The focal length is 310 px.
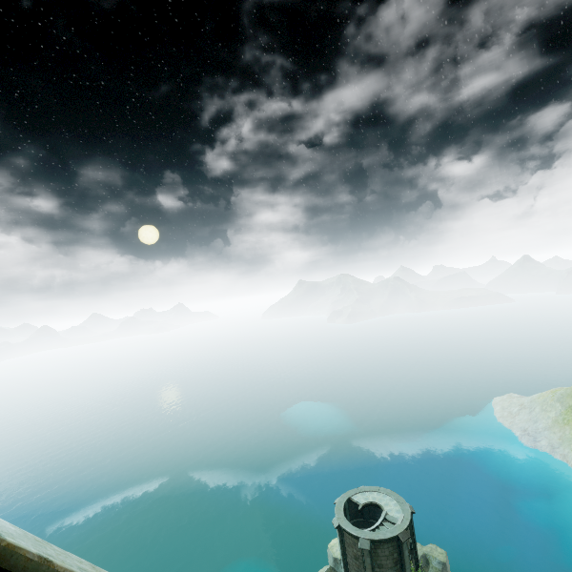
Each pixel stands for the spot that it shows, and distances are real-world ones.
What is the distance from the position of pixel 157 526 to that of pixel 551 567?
6822 cm

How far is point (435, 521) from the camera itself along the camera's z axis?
54.5 meters

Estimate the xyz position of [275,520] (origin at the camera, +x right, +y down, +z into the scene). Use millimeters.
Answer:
(-2184, 49574, 63700)

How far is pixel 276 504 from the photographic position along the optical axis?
6677cm

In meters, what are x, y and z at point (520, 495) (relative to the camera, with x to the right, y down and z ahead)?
(40.55, 36.55, 53.11)

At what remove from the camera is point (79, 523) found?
218ft

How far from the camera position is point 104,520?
6738cm

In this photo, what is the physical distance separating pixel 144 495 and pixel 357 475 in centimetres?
5150

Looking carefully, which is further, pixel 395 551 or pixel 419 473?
pixel 419 473

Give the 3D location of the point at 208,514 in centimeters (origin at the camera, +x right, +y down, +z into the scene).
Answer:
(-1679, 4940, 6488)

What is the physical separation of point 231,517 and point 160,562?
573 inches

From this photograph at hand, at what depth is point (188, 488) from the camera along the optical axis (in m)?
74.2

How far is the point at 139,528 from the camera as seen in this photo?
2538 inches

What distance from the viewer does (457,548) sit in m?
49.8

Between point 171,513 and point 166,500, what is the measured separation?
14.6 ft

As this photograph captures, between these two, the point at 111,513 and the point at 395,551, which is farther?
the point at 111,513

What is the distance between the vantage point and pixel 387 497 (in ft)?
98.6

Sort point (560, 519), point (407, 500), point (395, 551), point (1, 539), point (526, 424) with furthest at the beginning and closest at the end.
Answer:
point (526, 424), point (407, 500), point (560, 519), point (395, 551), point (1, 539)

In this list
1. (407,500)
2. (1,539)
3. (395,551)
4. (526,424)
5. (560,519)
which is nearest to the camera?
(1,539)

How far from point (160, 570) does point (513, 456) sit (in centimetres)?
6848

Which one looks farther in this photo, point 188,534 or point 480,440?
point 480,440

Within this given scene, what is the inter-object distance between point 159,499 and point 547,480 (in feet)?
262

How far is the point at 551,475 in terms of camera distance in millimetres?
53884
